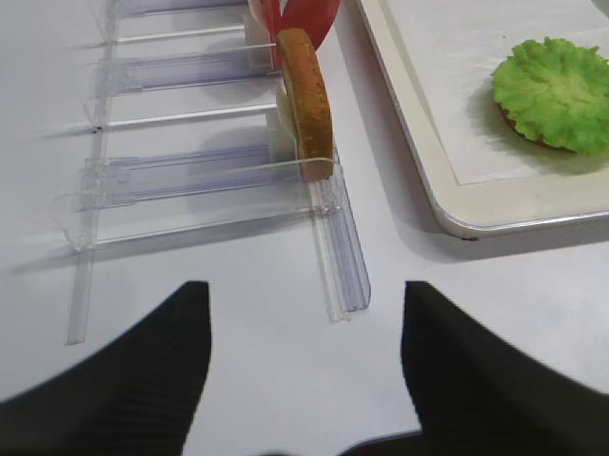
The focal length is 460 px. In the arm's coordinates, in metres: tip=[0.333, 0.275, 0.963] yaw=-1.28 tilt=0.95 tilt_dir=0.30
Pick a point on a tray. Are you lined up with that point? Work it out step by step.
Tray: at (474, 211)
Spot straight below the gripper: (312, 417)
Error right in the image ~ 0.111 m
Error up in the image ~ 0.126 m
Image right, in the arm's axes = (cos(yaw), sin(yaw)) = (cos(-1.28), sin(-1.28)) = (0.287, -0.958)
Image up, in the arm's axes = (-sin(yaw), cos(yaw)) = (0.958, 0.287)
Move = error right * image right + error up * image up = 0.111 * (0.287, -0.958) + 0.126 * (0.958, 0.287) = (0.153, -0.070) m
New position = tip + move = (0.333, 0.275) + (0.153, -0.070) = (0.486, 0.205) m
Distance to move = sqrt(0.153**2 + (-0.070)**2) = 0.168 m
Lined up (within 0.02 m)? 0.168 >= 0.02, so no
